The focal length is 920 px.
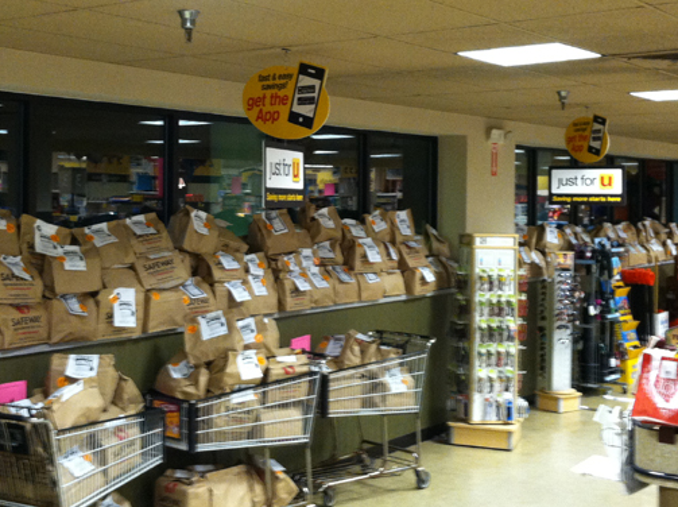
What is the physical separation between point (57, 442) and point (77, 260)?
114 cm

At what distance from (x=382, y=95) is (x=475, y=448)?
2.95m

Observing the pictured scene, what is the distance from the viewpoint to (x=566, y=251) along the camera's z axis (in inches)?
377

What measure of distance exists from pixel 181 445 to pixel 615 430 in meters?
2.32

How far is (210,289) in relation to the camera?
18.7 feet

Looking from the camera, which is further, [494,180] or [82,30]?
[494,180]

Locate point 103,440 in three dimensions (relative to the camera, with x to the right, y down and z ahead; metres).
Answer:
(-1.14, 0.90, 4.46)

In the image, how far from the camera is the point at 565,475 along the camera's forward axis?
6.82 metres

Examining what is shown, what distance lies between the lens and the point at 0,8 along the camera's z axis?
152 inches

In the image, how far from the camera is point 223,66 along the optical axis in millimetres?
5649

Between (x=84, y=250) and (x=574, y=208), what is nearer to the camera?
(x=84, y=250)

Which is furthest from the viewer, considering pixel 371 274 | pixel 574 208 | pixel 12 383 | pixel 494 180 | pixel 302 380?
pixel 574 208

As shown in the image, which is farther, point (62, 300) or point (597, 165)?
point (597, 165)

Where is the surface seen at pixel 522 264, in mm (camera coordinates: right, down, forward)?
(1772, 106, 8969)

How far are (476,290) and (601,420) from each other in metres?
3.59

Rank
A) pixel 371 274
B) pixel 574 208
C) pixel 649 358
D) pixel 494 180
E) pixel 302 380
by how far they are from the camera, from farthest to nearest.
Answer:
pixel 574 208
pixel 494 180
pixel 371 274
pixel 302 380
pixel 649 358

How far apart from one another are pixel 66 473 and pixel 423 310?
13.6ft

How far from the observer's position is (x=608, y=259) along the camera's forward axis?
9.81 meters

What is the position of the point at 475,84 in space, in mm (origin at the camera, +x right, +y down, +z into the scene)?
(975, -1214, 6546)

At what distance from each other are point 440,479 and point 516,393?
1.33 meters

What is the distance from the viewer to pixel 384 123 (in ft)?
25.5

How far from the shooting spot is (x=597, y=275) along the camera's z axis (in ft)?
31.9

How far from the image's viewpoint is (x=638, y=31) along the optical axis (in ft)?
14.9
